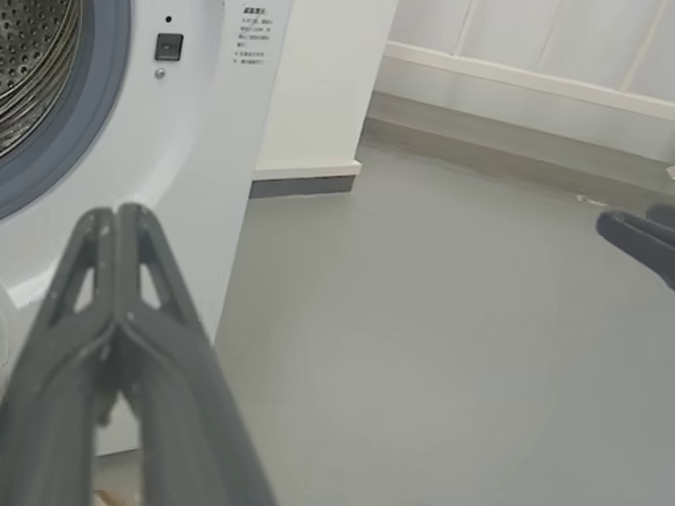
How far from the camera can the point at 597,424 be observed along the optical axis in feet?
3.423

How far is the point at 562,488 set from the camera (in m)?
0.921

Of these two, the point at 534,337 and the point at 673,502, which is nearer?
the point at 673,502

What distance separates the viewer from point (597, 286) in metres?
1.407

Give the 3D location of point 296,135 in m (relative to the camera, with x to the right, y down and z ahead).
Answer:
(-0.084, -0.242, 1.373)

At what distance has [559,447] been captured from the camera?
38.61 inches

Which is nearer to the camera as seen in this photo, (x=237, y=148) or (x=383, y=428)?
(x=237, y=148)

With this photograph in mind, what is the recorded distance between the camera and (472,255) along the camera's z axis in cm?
139.1

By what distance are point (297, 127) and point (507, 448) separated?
71.1cm

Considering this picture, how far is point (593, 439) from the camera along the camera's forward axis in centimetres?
101.7

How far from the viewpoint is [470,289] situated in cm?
127.1

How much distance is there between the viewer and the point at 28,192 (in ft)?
1.625

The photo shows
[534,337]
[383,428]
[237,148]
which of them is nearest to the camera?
[237,148]

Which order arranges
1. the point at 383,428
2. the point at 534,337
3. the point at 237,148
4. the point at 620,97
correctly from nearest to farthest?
the point at 237,148
the point at 383,428
the point at 534,337
the point at 620,97

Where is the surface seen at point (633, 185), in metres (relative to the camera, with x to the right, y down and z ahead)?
(0.677, -0.167, 1.796)

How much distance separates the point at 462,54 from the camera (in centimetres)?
184.2

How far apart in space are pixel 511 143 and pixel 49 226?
61.71 inches

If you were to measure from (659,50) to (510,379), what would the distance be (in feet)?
3.345

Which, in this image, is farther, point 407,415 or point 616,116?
point 616,116

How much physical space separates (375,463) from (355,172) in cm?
78.8

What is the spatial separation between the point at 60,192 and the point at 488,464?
649 millimetres

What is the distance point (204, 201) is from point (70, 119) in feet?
0.479

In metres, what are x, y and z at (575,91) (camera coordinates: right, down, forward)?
(0.565, -0.402, 1.802)
